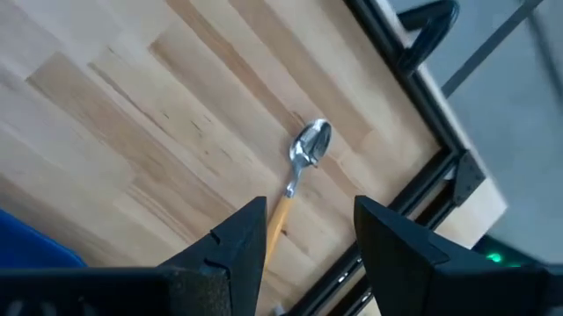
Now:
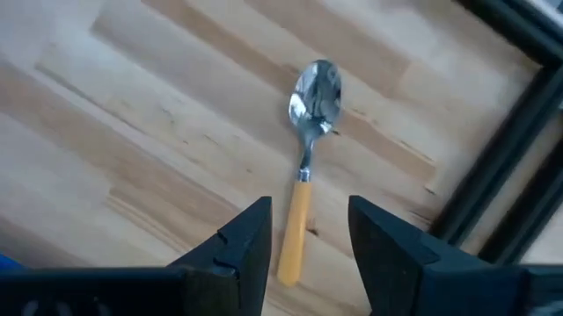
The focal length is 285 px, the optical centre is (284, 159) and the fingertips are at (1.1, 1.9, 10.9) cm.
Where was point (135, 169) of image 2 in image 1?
[158, 166]
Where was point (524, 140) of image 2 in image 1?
[423, 192]
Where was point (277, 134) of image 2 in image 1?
[276, 160]
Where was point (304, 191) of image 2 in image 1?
[286, 204]
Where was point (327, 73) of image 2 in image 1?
[325, 131]
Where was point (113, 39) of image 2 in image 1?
[168, 60]
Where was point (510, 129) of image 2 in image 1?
[417, 182]
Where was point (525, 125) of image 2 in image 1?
[425, 183]
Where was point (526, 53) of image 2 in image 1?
[435, 139]
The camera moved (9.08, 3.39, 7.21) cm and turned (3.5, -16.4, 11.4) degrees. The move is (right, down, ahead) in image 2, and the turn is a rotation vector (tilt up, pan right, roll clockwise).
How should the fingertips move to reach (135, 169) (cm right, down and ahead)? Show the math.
Match in image 1: (158, 166)
Lens distortion: small
Without the rotation = (158, 166) rotated by (-3.5, 16.4, -11.4) degrees = (251, 198)
Shift in x = 251 - 135 = 116 px
Pixels from centre = 251 - 284 = -33 px
Depth = (focal length * move right - pixels from centre * move ahead) / shift = (285 * 9.08 - (-33) * 7.21) / 116 = (2587.8 - (-237.93)) / 116 = 2825.73 / 116 = 24.4 cm
Right of the camera: about -12.9 cm
Down from the camera: about 0.9 cm
Offset = (right, down, depth) - fingertips = (-12.9, 0.9, 24.4) - (1.1, 1.9, 10.9) = (-14.0, -1.0, 13.5) cm
Between the fingers? no
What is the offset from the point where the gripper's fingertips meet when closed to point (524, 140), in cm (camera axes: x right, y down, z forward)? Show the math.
Match in image 1: (423, 192)
Lens distortion: small
Without the rotation = (423, 192) rotated by (-3.5, 16.4, -11.4) degrees = (552, 175)
Shift in y = 175 - 140 = 35 px
Pixels from centre = 175 - 159 = 16 px
Depth = (focal length * move down - pixels from centre * move ahead) / shift = (285 * 3.39 - 16 * 7.21) / 35 = (966.15 - 115.36) / 35 = 850.79 / 35 = 24.3 cm
Right of the camera: about 20.8 cm
Down from the camera: about -1.7 cm
Offset = (right, down, depth) - fingertips = (20.8, -1.7, 24.3) - (1.1, 1.9, 10.9) = (19.7, -3.6, 13.4) cm
Between the fingers? no
